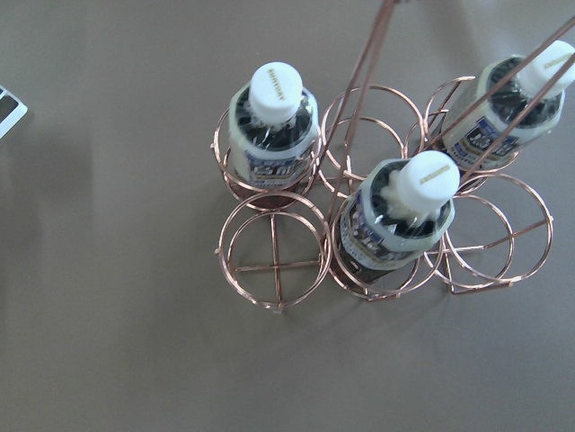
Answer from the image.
Measured from the camera, the farther of the spot at pixel <20, 405> and the spot at pixel <289, 54> is the spot at pixel <289, 54>.
From the viewpoint of this photo, the spot at pixel <92, 152> is 454 mm away.
The distance from the camera to the spot at pixel <56, 412> exceeds that to the spot at pixel <496, 85> by 122 mm.
